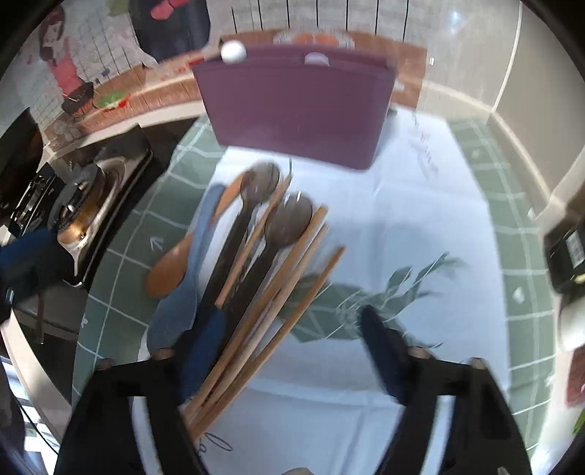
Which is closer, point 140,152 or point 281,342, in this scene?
point 281,342

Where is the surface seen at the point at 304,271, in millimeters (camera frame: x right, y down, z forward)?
(9, 17, 160)

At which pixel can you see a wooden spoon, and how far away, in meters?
(172, 267), 0.162 meters

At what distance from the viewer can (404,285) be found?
15.0 centimetres

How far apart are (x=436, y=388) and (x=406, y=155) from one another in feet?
0.776

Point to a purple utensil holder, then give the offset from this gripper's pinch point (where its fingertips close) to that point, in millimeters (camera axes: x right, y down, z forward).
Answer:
[300, 106], offset (6, -155, 32)

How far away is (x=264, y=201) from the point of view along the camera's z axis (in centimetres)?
18.8

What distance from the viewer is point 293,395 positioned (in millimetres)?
118

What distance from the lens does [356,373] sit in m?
0.123

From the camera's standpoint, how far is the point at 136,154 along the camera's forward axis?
228 mm

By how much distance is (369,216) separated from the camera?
179 millimetres

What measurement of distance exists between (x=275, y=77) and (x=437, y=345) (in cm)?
23.6

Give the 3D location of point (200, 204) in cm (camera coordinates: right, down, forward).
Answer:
(-8.6, -4.2, 19.8)

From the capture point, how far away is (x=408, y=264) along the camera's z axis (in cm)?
15.7

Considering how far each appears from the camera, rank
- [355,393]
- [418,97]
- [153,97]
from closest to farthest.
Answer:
[355,393] < [418,97] < [153,97]

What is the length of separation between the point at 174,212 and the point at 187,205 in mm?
15

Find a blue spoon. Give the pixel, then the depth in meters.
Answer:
(179, 292), 0.152 meters

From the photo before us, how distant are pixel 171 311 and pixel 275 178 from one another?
14.5cm

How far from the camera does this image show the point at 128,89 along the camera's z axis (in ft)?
0.955

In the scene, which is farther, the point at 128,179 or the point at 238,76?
the point at 128,179
